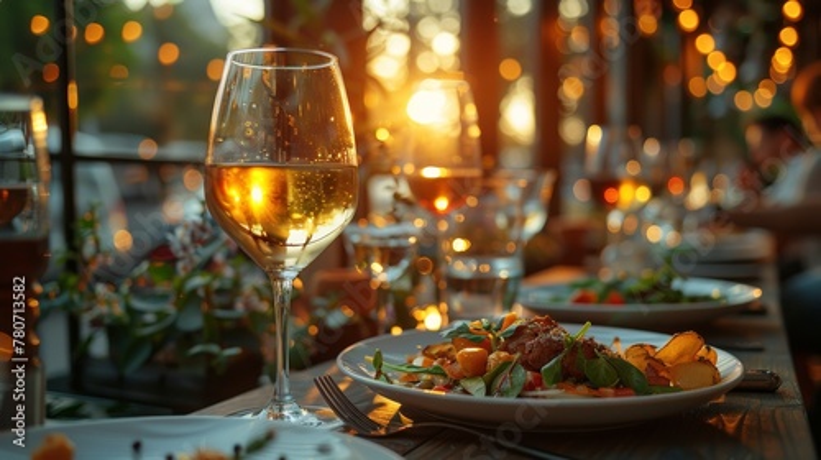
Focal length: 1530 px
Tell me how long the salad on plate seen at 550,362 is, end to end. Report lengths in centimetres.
roughly 23.8cm
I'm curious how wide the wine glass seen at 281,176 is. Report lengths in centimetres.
roughly 10.5cm
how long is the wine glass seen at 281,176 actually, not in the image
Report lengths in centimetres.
roughly 25.7cm
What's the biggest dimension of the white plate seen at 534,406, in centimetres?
roughly 25.3cm
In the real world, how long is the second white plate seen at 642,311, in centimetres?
roughly 22.9cm
